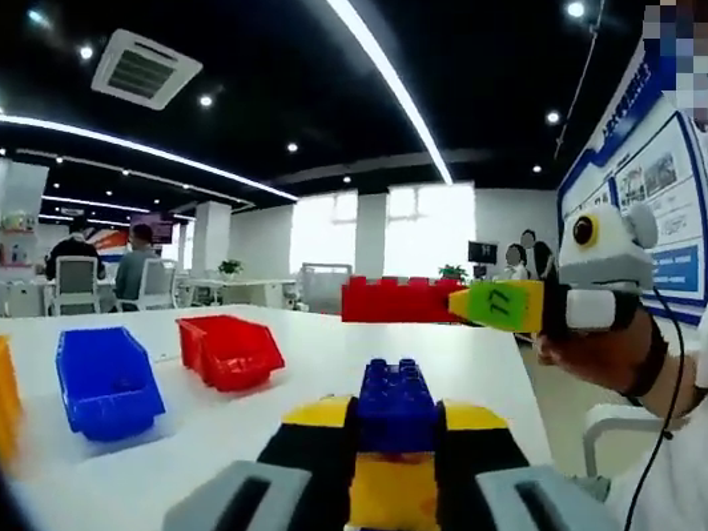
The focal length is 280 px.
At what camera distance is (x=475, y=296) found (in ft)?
0.392

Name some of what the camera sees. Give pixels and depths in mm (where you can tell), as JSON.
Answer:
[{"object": "blue block", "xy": [397, 397]}, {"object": "white table", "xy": [379, 341], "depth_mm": 663}, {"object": "long red block", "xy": [399, 298], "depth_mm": 133}, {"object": "yellow block", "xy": [393, 490]}]

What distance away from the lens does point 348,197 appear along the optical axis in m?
5.380

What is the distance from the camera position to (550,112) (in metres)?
2.378

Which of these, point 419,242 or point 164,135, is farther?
point 419,242

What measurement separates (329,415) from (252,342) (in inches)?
14.98

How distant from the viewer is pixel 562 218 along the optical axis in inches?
142.96

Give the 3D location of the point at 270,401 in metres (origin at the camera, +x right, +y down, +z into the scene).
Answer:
(-0.108, 0.168, 0.314)

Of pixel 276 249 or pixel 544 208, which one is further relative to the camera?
pixel 276 249

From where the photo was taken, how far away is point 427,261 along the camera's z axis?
4.651 meters

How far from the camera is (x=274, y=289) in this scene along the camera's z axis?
171.51 inches

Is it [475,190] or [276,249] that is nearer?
[475,190]

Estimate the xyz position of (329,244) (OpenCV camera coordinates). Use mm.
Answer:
(-470, -402, 5342)

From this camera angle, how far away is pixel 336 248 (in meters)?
5.281

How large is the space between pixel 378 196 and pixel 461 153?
1880 mm

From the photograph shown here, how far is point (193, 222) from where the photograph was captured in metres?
5.797

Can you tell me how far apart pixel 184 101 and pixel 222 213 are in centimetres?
361.9

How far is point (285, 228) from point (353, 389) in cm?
560.8
